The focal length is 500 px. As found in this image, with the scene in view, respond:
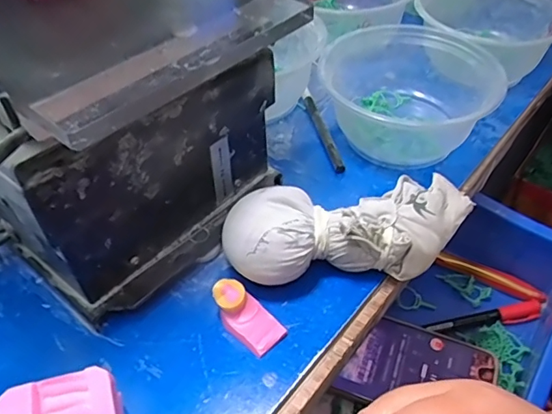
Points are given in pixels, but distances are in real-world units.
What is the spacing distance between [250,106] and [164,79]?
0.371 ft

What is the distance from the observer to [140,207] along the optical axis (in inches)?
11.10

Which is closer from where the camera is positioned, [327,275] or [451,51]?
[327,275]

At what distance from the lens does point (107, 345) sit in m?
0.289

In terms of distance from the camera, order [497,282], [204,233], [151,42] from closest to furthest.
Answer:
[151,42] < [204,233] < [497,282]

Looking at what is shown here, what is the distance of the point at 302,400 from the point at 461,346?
201mm

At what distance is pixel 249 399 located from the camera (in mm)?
265

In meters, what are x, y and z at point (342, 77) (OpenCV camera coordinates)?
(0.056, -0.109, 0.419)

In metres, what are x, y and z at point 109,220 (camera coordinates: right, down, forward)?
(-0.087, 0.007, 0.268)

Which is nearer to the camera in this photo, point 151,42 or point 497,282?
point 151,42

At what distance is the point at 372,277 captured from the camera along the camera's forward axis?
1.012 ft

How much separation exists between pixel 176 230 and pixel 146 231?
26 mm

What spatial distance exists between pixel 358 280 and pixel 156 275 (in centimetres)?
12.2

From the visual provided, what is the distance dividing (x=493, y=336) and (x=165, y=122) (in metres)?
0.329

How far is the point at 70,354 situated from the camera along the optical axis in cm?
28.6

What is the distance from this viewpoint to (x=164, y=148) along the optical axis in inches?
10.50

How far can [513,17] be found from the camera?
0.479 meters

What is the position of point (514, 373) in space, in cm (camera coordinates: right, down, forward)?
(19.3, 13.5, 39.4)

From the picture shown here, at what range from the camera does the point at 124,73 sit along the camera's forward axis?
0.201 metres

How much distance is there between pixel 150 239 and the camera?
301 millimetres

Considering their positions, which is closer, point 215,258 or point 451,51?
point 215,258

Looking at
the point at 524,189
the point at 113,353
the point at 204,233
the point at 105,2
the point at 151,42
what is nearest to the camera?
the point at 151,42

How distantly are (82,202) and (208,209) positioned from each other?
0.330 ft
